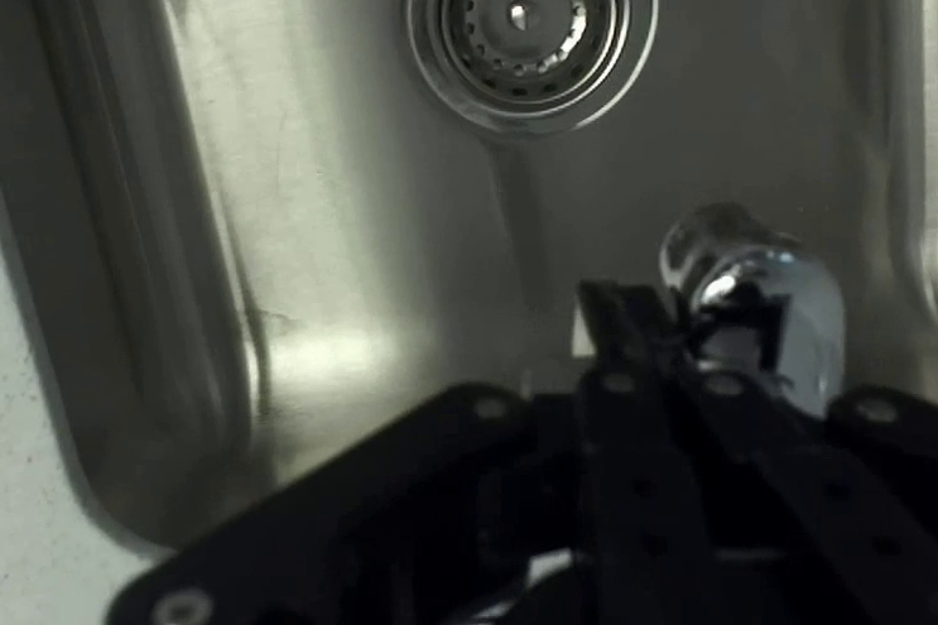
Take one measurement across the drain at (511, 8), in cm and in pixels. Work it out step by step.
Real span ≈ 11.7 cm
Edges: (407, 8), (654, 8)
Span in pixels = 654 - 407 = 247 px
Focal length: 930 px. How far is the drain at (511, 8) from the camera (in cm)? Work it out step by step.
Depth = focal length * real span / span in pixels = 930 * 11.7 / 247 = 44.1 cm
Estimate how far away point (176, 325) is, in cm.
43.5
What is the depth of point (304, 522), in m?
0.099
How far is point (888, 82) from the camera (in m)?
0.431
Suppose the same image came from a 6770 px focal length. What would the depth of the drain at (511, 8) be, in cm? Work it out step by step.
Depth = focal length * real span / span in pixels = 6770 * 11.7 / 247 = 320.7 cm
